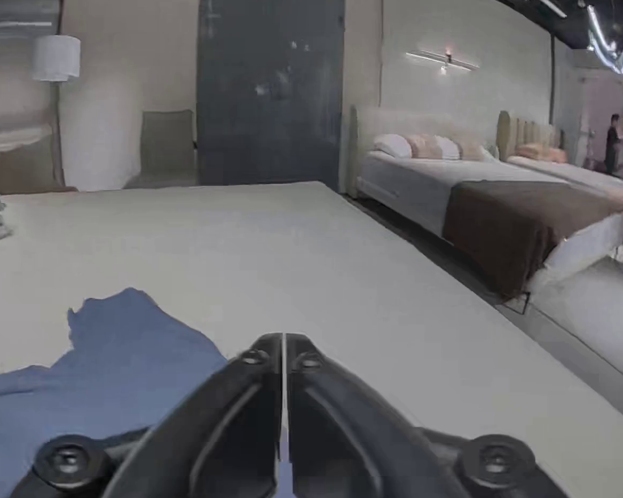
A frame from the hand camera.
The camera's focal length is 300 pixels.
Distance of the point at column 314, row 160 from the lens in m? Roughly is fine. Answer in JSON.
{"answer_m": 3.0}

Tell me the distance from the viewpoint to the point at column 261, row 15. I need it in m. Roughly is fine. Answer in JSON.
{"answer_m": 2.2}

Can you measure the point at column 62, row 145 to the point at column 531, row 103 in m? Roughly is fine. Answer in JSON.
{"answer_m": 6.2}

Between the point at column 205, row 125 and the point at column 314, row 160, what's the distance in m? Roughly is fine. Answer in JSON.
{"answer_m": 1.1}

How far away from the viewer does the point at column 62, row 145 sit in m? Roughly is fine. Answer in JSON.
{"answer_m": 2.1}

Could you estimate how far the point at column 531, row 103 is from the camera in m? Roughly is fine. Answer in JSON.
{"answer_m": 3.6}

